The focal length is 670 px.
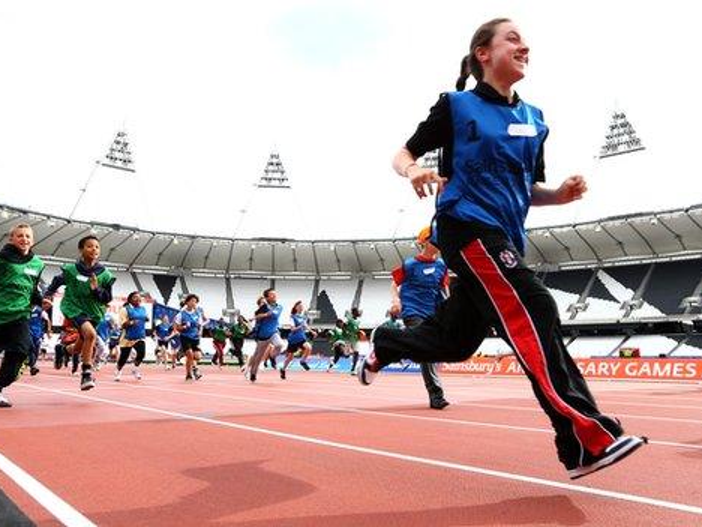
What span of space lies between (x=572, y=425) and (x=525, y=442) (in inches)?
76.7

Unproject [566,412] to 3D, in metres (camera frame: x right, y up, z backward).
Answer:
(0.86, -0.59, -2.68)

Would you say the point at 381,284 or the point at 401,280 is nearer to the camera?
the point at 401,280

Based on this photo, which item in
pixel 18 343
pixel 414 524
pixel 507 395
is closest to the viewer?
pixel 414 524

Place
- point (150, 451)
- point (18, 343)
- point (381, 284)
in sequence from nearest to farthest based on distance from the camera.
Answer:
1. point (150, 451)
2. point (18, 343)
3. point (381, 284)

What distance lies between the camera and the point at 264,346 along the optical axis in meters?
14.3

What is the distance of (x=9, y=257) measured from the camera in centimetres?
745

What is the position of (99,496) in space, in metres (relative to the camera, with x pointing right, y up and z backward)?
(-1.05, -0.97, -2.81)

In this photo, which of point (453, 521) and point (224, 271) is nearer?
point (453, 521)

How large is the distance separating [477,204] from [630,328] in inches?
1671

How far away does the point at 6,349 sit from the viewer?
291 inches

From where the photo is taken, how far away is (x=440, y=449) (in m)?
4.16

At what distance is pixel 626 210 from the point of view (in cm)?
4486

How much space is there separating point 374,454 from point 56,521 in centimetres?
198

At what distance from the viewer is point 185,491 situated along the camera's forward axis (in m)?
2.92

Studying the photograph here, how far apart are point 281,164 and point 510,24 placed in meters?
58.6

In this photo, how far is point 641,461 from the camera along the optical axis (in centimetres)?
369

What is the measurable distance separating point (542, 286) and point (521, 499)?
0.86 m

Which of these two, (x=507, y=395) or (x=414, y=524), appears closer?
(x=414, y=524)

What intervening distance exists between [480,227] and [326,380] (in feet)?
48.1

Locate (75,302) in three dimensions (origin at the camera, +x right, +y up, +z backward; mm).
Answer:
(-3658, -518, -8969)

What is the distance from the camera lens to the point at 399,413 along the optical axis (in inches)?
272

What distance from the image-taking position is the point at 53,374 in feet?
56.9
